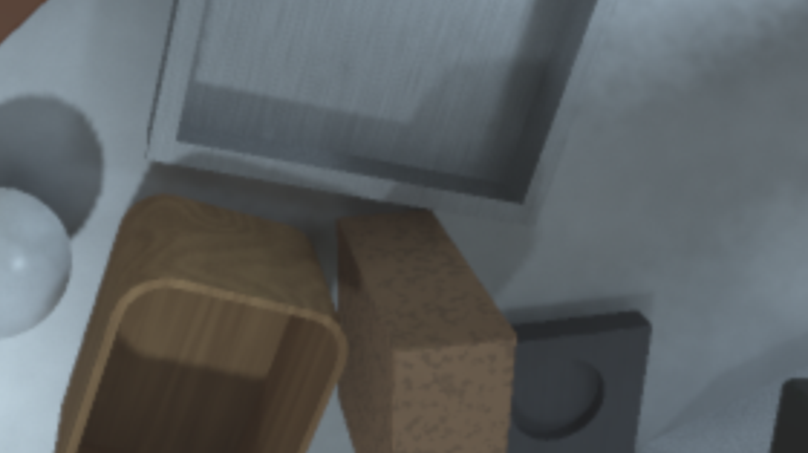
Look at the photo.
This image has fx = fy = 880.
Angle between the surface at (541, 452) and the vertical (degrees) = 88
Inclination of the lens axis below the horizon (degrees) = 60
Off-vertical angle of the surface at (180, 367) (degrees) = 90
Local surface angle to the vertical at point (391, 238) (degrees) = 0
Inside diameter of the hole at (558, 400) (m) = 0.038
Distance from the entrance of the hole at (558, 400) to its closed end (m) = 0.006
